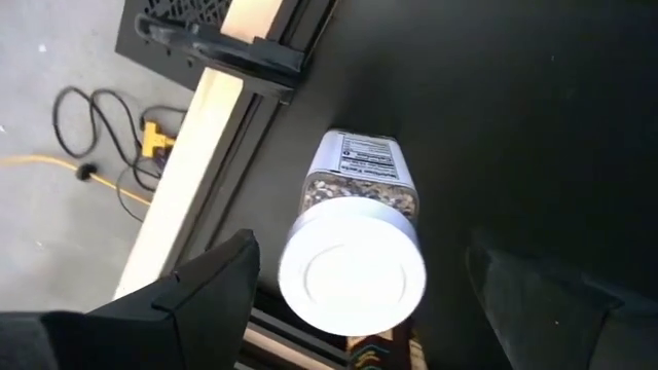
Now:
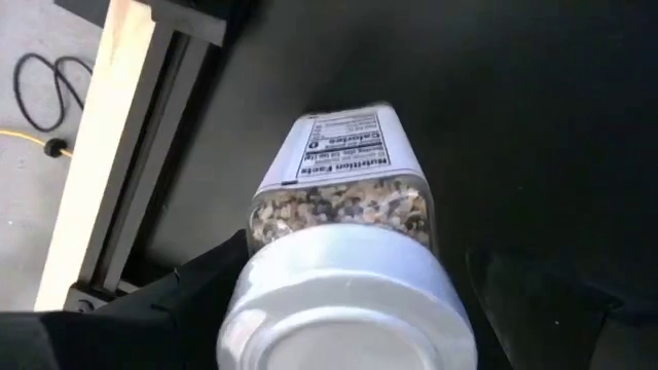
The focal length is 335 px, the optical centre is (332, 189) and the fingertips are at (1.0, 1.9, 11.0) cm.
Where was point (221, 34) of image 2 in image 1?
[289, 97]
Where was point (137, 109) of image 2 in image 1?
[223, 143]
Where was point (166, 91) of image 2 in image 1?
[243, 131]
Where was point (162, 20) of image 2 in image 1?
[248, 88]
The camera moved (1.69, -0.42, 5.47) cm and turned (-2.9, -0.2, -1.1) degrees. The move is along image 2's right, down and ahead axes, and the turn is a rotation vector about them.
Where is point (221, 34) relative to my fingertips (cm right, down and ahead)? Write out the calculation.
Match in image 1: (289, 97)
Lens distortion: small
With the camera's turn undone = (289, 97) rotated by (2.9, 0.2, 1.1) degrees = (291, 78)
Disparity in x = 291 − 221 = 70 px
Pixels from centre = 291 − 332 = -41 px
Depth = (focal length × move right − pixels from centre × move ahead) / disparity = (335 × 1.69 − (-41) × 5.47) / 70 = (566.15 − (-224.27)) / 70 = 790.42 / 70 = 11.3 cm
Right of the camera = (x − centre x) × depth / focal length = (221 − 332) × 11.3 / 335 = -3.7 cm
Down from the camera = (y − centre y) × depth / focal length = (34 − 189) × 11.3 / 335 = -5.2 cm
Offset = (right, down, depth) − fingertips = (-3.7, -5.2, 11.3) − (1.0, 1.9, 11.0) = (-4.7, -7.1, 0.3) cm
Between the fingers? no
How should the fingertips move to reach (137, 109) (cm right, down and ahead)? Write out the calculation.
Match in image 1: (223, 143)
Lens distortion: small
With the camera's turn undone = (223, 143) rotated by (2.9, 0.2, 1.1) degrees = (224, 124)
Disparity in x = 224 − 137 = 87 px
Pixels from centre = 224 − 332 = -108 px
Depth = (focal length × move right − pixels from centre × move ahead) / disparity = (335 × 1.69 − (-108) × 5.47) / 87 = (566.15 − (-590.76)) / 87 = 1156.91 / 87 = 13.3 cm
Right of the camera = (x − centre x) × depth / focal length = (137 − 332) × 13.3 / 335 = -7.7 cm
Down from the camera = (y − centre y) × depth / focal length = (109 − 189) × 13.3 / 335 = -3.2 cm
Offset = (right, down, depth) − fingertips = (-7.7, -3.2, 13.3) − (1.0, 1.9, 11.0) = (-8.7, -5.1, 2.3) cm
Between the fingers? no
